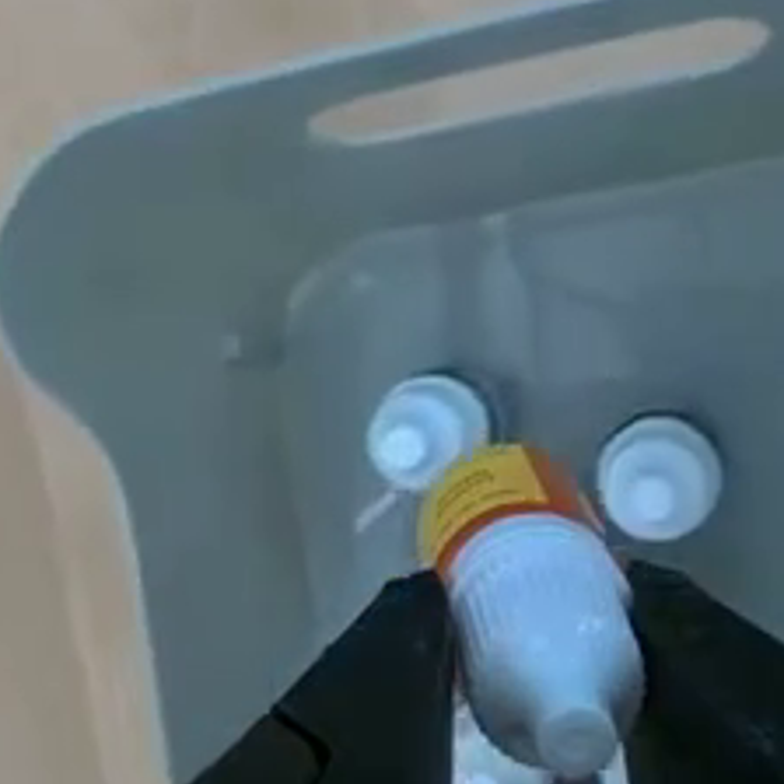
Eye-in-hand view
To fit around the small white-capped bottle @ x=516, y=551, the fingers should spread 15 mm.
A grasp on the white cap @ x=663, y=460 requires a jaw opening of about 19 mm.
The image puts the white cap @ x=663, y=460 at a depth of 180 mm.
The small white-capped bottle @ x=516, y=551 lies at roughly 95 mm from the camera.
